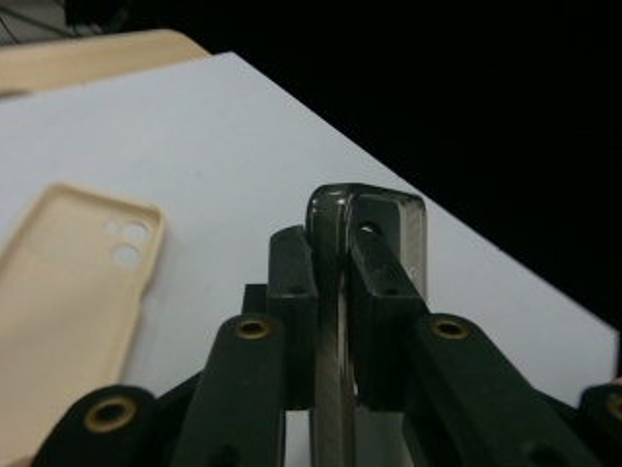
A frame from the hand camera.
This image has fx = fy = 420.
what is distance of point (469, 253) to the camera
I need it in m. Depth: 0.404 metres.
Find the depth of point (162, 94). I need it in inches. It's about 15.4 inches away.
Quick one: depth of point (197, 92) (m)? Estimated at 0.415 metres.
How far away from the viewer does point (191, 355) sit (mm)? Roughly 243 millimetres from the viewpoint.
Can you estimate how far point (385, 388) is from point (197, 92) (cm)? Approximately 39.7 centimetres.
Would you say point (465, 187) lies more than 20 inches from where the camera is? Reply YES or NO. YES
